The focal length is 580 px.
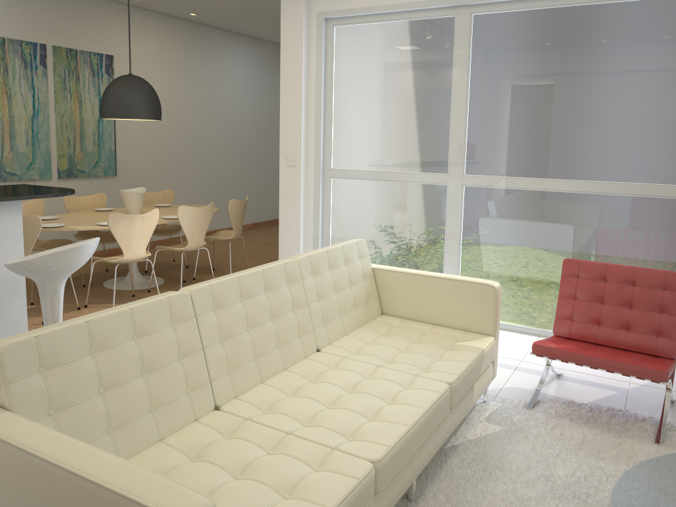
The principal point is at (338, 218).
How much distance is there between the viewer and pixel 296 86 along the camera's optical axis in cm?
548

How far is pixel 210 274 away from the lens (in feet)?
21.9

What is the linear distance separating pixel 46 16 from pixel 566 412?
6.47 metres

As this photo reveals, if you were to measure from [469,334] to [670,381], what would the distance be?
1072 millimetres

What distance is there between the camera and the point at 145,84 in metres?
5.85

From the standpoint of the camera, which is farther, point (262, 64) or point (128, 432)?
point (262, 64)

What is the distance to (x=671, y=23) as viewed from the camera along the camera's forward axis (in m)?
4.08

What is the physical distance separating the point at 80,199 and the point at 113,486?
18.4 feet

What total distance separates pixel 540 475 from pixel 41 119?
6.15 metres

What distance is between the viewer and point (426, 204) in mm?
5124

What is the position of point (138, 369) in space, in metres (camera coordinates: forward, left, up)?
(2.10, 0.72, -0.54)

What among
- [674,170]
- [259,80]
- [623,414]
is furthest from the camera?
[259,80]

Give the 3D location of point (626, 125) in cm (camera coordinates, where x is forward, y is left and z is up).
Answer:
(428, -212, 69)

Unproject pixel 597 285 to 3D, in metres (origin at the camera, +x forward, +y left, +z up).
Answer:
(3.65, -1.62, -0.42)

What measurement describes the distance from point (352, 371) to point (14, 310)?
1.90 m

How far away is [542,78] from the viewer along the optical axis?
4.54 meters

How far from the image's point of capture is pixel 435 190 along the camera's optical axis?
5.07 m

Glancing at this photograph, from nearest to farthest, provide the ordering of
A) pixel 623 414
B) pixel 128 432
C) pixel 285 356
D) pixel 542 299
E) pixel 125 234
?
1. pixel 128 432
2. pixel 285 356
3. pixel 623 414
4. pixel 542 299
5. pixel 125 234

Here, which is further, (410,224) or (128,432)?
(410,224)

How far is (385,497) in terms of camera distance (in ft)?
6.96

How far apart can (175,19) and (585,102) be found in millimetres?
5875

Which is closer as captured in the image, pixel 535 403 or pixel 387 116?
pixel 535 403

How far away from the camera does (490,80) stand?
15.5 feet
